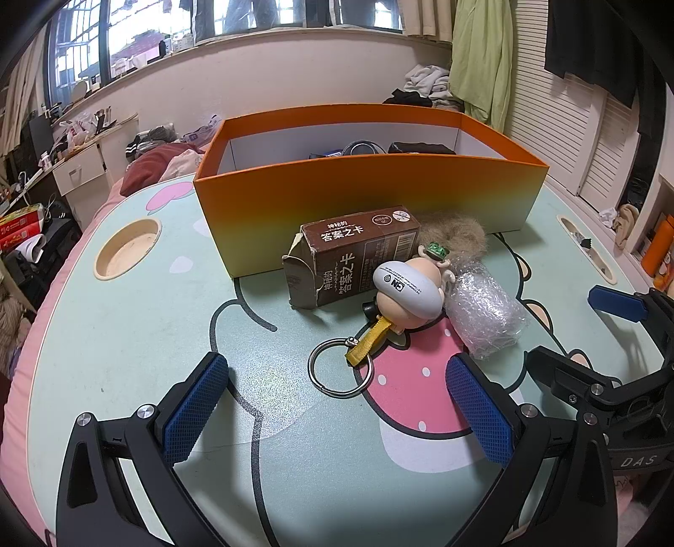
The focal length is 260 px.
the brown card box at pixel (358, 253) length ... 6.7 centimetres.
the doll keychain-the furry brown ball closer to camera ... The doll keychain.
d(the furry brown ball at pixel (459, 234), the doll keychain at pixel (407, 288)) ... 5.9 centimetres.
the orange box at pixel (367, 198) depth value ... 12.5 centimetres.
